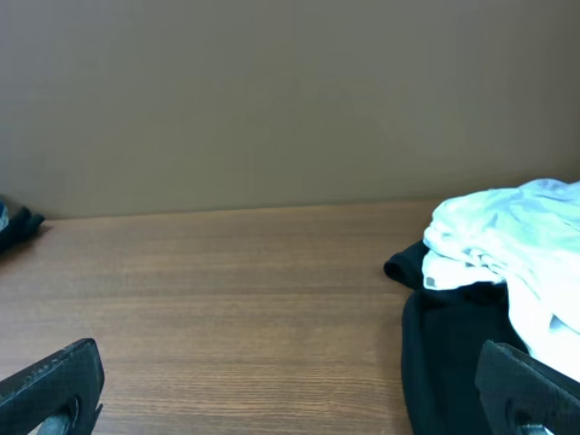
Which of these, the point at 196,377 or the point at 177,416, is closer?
the point at 177,416

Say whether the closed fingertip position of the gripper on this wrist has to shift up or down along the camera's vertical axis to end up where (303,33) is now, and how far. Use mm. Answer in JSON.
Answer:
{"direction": "up", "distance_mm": 277}

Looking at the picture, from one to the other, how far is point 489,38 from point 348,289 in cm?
37.2

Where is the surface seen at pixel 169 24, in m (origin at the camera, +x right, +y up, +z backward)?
(-0.160, 0.257, -0.522)

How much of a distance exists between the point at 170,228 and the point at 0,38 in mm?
353

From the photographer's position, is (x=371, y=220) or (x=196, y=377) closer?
(x=196, y=377)

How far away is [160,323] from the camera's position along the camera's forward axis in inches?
15.88

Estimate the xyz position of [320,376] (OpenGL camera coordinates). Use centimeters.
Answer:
(2.5, -13.0, -31.9)

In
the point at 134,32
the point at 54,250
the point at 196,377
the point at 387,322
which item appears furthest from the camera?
the point at 54,250

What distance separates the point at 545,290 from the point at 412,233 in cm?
18.0

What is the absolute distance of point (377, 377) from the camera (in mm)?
311

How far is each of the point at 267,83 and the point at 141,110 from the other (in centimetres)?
19.3

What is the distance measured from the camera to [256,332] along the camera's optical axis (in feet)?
1.23

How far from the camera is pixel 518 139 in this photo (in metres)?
0.55

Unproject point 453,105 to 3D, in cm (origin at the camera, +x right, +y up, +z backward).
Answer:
(22.9, 15.6, -53.9)

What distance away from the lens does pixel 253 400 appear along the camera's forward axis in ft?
1.00

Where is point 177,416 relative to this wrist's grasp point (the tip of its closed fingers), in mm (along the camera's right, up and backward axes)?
(-88, -118, -206)

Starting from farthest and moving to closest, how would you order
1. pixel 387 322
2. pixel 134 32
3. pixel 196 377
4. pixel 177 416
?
pixel 134 32 > pixel 387 322 > pixel 196 377 > pixel 177 416

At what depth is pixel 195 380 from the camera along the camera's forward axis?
33.0 centimetres

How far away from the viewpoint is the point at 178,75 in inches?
21.78

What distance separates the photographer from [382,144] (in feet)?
1.88

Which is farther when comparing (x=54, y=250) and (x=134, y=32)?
(x=54, y=250)

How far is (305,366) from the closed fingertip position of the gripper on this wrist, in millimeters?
253

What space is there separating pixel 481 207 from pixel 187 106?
1.421 ft

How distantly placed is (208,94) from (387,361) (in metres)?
0.43

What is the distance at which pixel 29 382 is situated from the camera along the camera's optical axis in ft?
0.23

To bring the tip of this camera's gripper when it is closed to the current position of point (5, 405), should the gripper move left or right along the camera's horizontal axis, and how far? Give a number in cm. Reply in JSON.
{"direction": "left", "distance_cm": 4.8}
